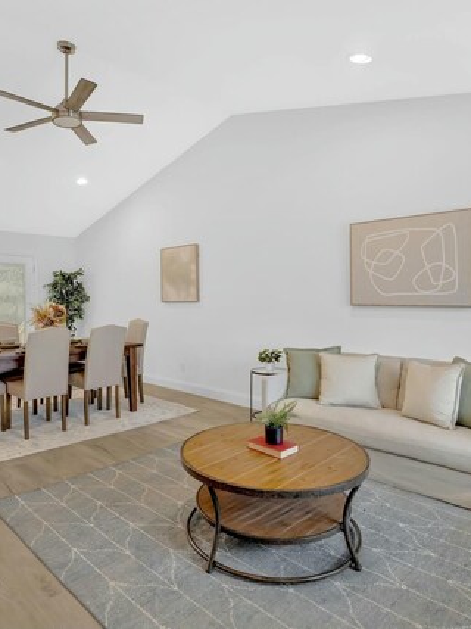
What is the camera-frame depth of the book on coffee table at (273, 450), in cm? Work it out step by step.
Edge pixels: (248, 441), (296, 453)
Actual span across the view ≈ 27.6 cm
Apparent span = √((296 - 248)² + (453 - 441)²) = 49 px
Focal length ≈ 440 px
Distance = focal length × actual span / apparent span = 440 × 27.6 / 49 = 247.8 cm
